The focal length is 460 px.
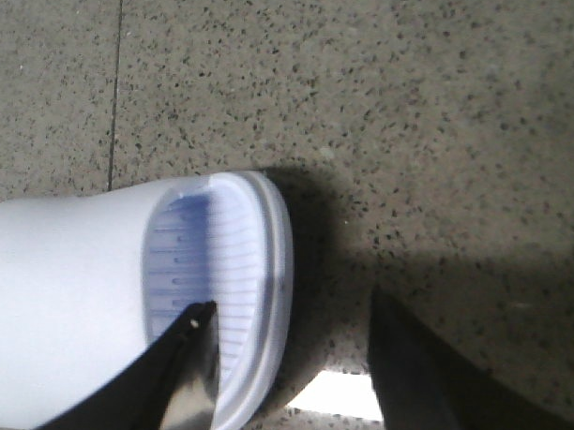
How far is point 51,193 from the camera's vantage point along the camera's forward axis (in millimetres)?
266

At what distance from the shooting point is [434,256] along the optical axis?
0.503 feet

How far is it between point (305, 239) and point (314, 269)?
0.012 meters

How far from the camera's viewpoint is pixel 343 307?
0.166m

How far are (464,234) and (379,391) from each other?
7.0 cm

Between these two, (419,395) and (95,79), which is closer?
(419,395)

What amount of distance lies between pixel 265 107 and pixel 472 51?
0.273ft

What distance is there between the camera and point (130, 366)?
0.083 meters

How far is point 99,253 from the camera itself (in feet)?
0.540

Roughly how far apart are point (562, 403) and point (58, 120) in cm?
27.8

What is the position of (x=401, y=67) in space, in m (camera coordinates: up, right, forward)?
(0.054, 0.042, 0.170)

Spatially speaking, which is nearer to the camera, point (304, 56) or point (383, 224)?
point (383, 224)

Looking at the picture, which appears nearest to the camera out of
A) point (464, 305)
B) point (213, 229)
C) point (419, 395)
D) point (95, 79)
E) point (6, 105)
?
point (419, 395)

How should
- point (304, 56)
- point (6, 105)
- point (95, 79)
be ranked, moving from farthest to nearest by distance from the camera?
point (6, 105) → point (95, 79) → point (304, 56)

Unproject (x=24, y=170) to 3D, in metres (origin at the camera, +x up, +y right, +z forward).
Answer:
(0.028, -0.161, 0.284)

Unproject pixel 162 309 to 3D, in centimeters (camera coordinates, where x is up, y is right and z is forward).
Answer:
(-3.3, -4.3, 16.2)

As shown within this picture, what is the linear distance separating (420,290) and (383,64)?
0.085m

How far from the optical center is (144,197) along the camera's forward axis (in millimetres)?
169

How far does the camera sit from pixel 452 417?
0.216 ft

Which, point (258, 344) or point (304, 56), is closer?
point (258, 344)

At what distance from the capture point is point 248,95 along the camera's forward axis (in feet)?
0.671

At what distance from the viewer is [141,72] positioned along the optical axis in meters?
0.244

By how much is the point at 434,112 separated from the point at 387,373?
101mm
